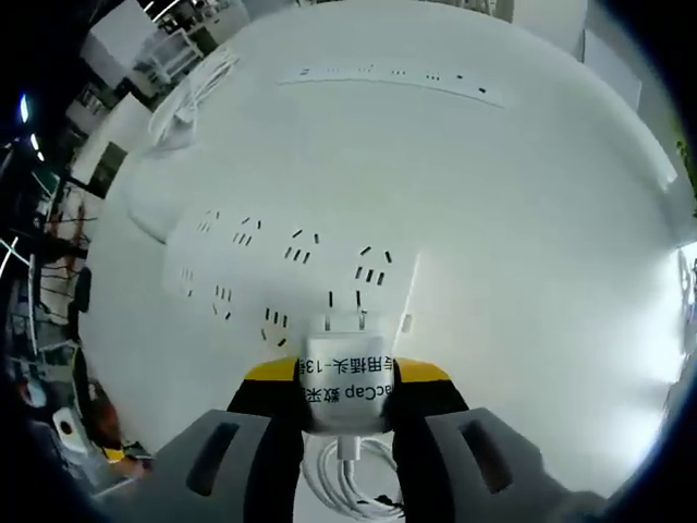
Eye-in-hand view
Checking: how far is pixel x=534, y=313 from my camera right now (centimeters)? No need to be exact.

around 15 centimeters

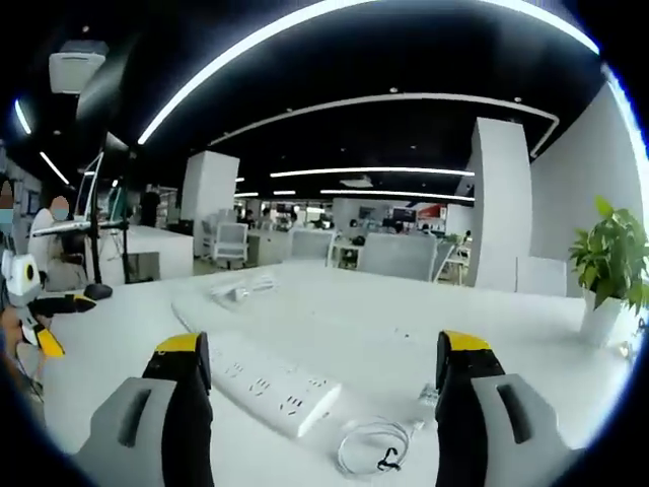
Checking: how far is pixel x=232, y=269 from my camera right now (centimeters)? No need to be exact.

around 309 centimeters

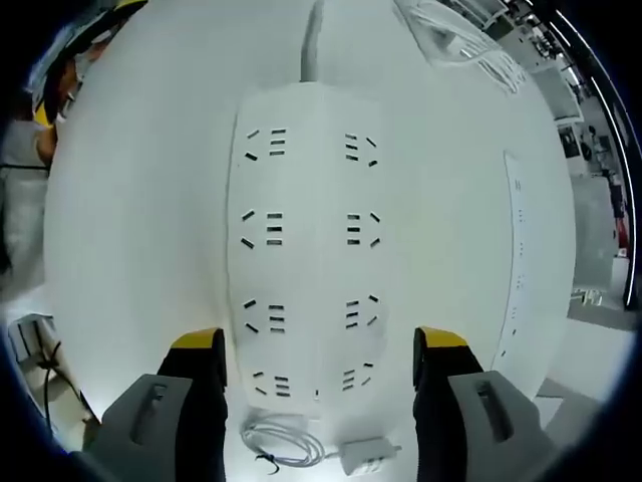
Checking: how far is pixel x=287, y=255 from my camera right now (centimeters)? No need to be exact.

around 11 centimeters

